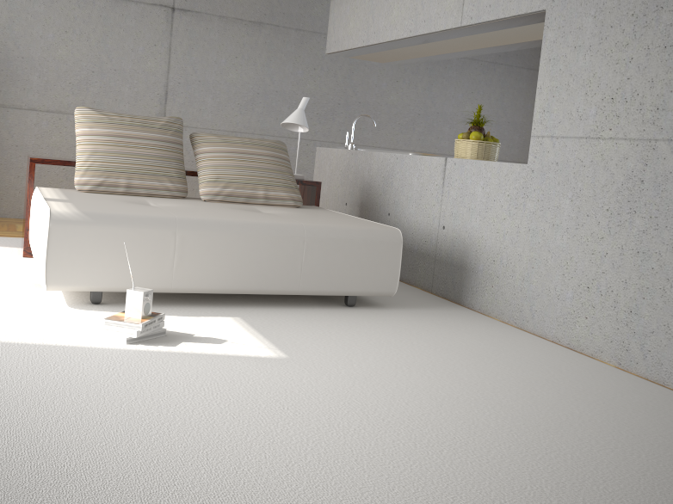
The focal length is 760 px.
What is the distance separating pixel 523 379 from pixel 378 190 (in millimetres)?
3200

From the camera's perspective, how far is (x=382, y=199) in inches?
254

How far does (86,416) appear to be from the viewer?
2570 mm

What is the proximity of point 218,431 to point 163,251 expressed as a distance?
186 centimetres

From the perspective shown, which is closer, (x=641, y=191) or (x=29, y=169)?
(x=641, y=191)

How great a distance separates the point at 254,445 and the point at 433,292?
335cm

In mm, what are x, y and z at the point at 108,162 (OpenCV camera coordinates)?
(-1591, -624, 5290)

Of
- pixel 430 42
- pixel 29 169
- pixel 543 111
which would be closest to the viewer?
pixel 543 111

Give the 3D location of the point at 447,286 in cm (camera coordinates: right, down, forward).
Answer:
(80, 25, 549)

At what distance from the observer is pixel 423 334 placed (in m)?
4.28

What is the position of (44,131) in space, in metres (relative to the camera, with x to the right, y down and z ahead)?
(-2.93, -1.21, 7.57)

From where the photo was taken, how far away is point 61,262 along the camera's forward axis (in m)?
4.02

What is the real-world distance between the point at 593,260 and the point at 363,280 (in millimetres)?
1378

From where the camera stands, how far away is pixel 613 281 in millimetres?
4041

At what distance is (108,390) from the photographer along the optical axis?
2844 millimetres

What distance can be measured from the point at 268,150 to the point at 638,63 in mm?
2887

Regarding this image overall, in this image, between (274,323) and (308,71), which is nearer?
(274,323)

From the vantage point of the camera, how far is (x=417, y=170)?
19.4 feet

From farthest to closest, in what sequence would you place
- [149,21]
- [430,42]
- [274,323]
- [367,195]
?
[149,21] > [367,195] > [430,42] > [274,323]

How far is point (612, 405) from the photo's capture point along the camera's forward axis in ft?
10.9

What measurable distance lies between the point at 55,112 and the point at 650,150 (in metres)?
5.86

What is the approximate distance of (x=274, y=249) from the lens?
4.49 meters

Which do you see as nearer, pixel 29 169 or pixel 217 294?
pixel 217 294
